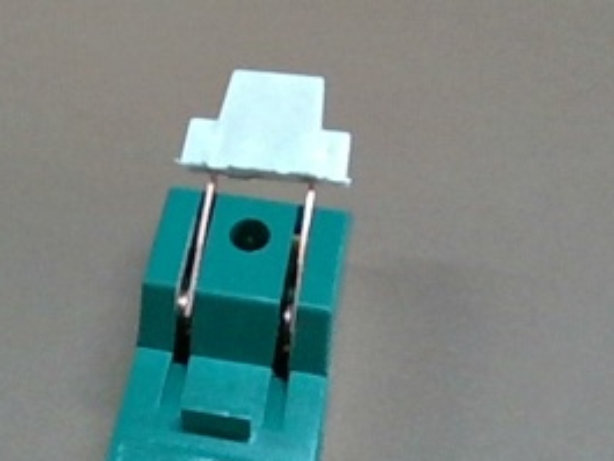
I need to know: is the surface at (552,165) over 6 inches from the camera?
Yes

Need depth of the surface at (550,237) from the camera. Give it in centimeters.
25.7 centimeters

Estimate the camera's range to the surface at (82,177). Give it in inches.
10.3 inches

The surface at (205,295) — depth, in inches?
7.2 inches

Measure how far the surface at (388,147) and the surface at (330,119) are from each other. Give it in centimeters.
2.0 centimeters

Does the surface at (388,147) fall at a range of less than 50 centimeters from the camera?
Yes

